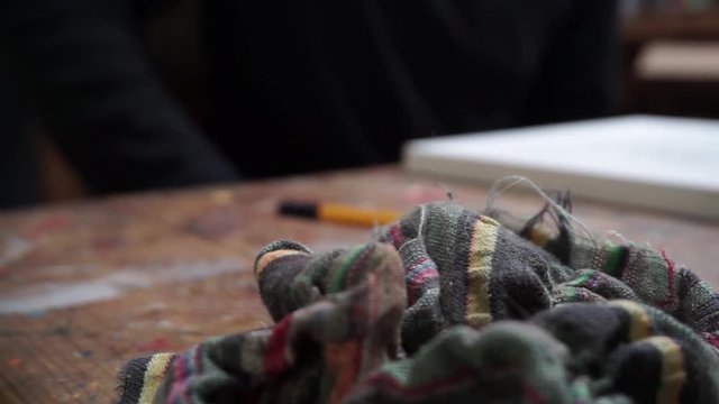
- What's the z-distance of the yellow marker @ (339, 213) from the camera?
- Relative to the camera, the yellow marker @ (339, 213) sits at a depth of 0.893m.
